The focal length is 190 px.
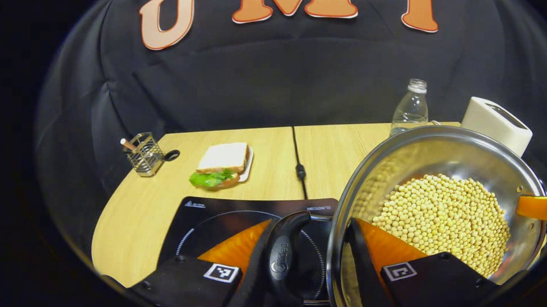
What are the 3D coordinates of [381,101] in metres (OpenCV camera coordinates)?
(0.337, -0.186, 0.491)

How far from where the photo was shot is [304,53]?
0.447 m

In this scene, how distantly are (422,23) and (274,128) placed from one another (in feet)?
2.023

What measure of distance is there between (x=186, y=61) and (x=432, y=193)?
723 mm

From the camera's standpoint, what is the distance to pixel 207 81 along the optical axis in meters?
0.546

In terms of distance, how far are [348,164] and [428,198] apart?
0.225m

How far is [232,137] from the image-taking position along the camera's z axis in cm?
56.4

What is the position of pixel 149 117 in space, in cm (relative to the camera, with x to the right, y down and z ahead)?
(-55.8, -15.9, 66.9)

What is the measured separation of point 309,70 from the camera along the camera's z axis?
480mm

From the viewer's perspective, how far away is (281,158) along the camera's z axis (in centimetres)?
44.2

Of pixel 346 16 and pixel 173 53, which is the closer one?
pixel 346 16

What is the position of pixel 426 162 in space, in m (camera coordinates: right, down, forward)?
(0.197, 0.019, 0.181)

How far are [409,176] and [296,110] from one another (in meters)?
0.444

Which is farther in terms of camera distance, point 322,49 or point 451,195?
point 322,49

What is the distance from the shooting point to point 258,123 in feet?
2.072

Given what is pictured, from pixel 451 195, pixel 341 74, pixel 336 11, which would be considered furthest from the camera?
pixel 341 74

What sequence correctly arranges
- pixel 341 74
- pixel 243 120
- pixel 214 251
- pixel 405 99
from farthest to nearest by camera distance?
pixel 243 120 > pixel 341 74 > pixel 405 99 > pixel 214 251

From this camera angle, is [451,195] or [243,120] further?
[243,120]

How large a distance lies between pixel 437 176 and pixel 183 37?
73.9 cm

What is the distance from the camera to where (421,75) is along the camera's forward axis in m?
0.383

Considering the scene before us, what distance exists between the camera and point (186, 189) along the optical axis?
388mm

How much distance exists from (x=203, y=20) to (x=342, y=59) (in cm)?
45.0

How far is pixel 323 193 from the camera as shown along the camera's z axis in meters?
0.332
